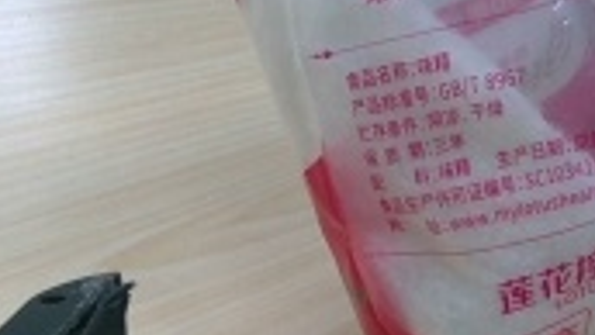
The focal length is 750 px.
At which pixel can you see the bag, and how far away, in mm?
(517, 108), 157 mm

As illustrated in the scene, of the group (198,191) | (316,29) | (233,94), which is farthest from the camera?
(233,94)

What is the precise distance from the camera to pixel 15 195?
10.38 inches

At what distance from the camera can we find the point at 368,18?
5.95 inches

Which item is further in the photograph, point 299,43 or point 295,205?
point 295,205

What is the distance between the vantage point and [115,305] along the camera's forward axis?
0.090 metres

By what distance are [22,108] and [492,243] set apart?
22.8 centimetres

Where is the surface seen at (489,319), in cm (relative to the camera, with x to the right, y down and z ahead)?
(4.3, 3.4, 16.2)

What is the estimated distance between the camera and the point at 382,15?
0.151 metres

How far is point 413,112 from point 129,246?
0.128m

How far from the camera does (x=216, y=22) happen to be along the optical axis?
46.1cm

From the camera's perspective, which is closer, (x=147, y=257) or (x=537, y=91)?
(x=537, y=91)

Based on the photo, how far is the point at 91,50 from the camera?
1.289ft

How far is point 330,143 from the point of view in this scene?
155mm

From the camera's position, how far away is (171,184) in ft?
0.938

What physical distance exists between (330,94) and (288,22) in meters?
0.016

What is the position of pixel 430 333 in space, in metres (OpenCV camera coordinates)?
(0.030, 0.037, 0.162)
